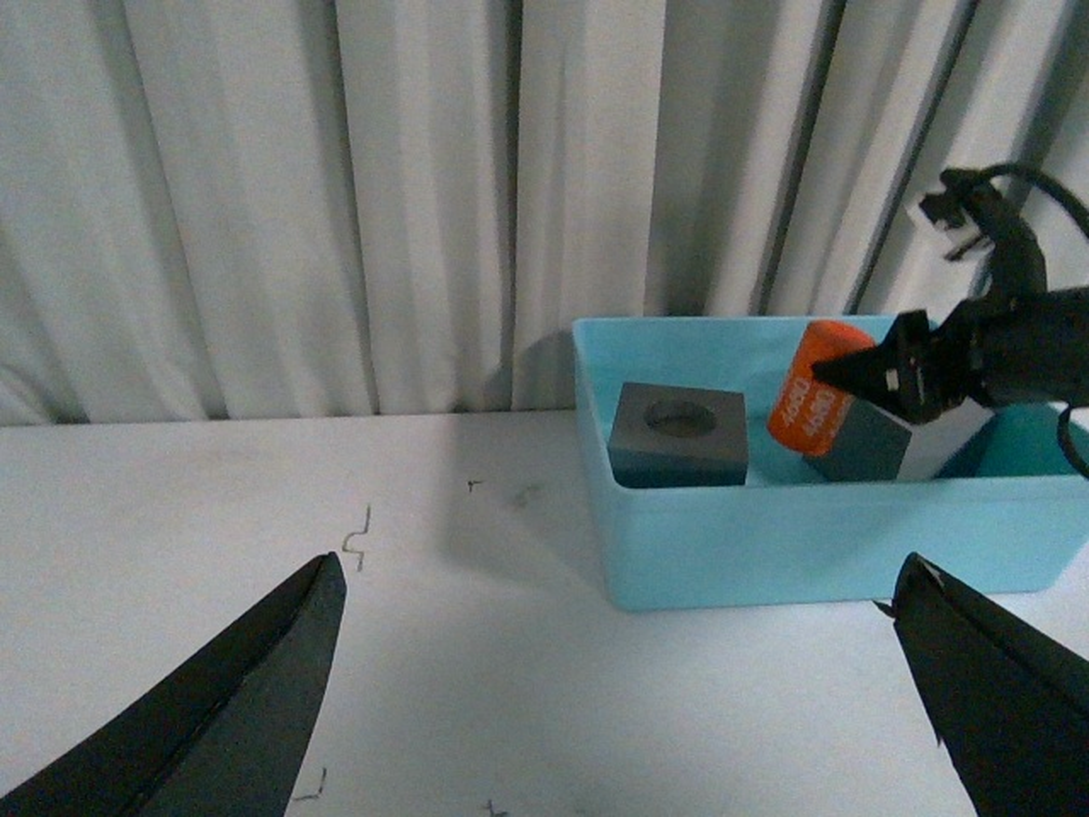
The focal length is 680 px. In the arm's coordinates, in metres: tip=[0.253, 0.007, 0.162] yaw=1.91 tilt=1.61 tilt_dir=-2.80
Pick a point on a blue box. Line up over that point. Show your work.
Blue box: at (785, 557)
Going straight down, the gripper lands: below the picture
Offset right in the picture ≈ 0.145 m
Offset up in the picture ≈ 0.244 m
Picture right, in the arm's axes = (cos(yaw), sin(yaw)) = (cos(1.91), sin(1.91)) = (-0.333, 0.943)
Picture up, in the arm's axes = (-sin(yaw), cos(yaw)) = (-0.943, -0.333)
Move = offset right × picture right + offset up × picture up = 0.145 × (-0.333, 0.943) + 0.244 × (-0.943, -0.333) = (-0.278, 0.055) m
Goal = tip + move = (0.253, 0.007) + (-0.278, 0.055) = (-0.025, 0.062) m
Distance to move = √((-0.278)² + 0.055²) = 0.283 m
Lined up already (within 0.02 m)? 0.283 ≥ 0.02, so no
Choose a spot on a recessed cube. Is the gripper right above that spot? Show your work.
Recessed cube: at (678, 438)
Going straight down, the gripper lands: below the picture
Offset right in the picture ≈ 0.087 m
Offset up in the picture ≈ 0.316 m
Picture right, in the arm's axes = (cos(yaw), sin(yaw)) = (cos(1.91), sin(1.91)) = (-0.333, 0.943)
Picture up, in the arm's axes = (-sin(yaw), cos(yaw)) = (-0.943, -0.333)
Move = offset right × picture right + offset up × picture up = 0.087 × (-0.333, 0.943) + 0.316 × (-0.943, -0.333) = (-0.327, -0.023) m
Goal = tip + move = (0.253, 0.007) + (-0.327, -0.023) = (-0.074, -0.016) m
Distance to move = √((-0.327)² + (-0.023)²) = 0.328 m
Lined up (within 0.02 m)? 0.328 ≥ 0.02, so no
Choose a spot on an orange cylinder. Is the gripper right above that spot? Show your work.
Orange cylinder: at (810, 409)
Going straight down, the gripper lands: below the picture
Offset right in the picture ≈ 0.182 m
Offset up in the picture ≈ 0.336 m
Picture right, in the arm's axes = (cos(yaw), sin(yaw)) = (cos(1.91), sin(1.91)) = (-0.333, 0.943)
Picture up, in the arm's axes = (-sin(yaw), cos(yaw)) = (-0.943, -0.333)
Move = offset right × picture right + offset up × picture up = 0.182 × (-0.333, 0.943) + 0.336 × (-0.943, -0.333) = (-0.377, 0.060) m
Goal = tip + move = (0.253, 0.007) + (-0.377, 0.060) = (-0.124, 0.067) m
Distance to move = √((-0.377)² + 0.060²) = 0.382 m
Lined up (within 0.02 m)? 0.382 ≥ 0.02, so no
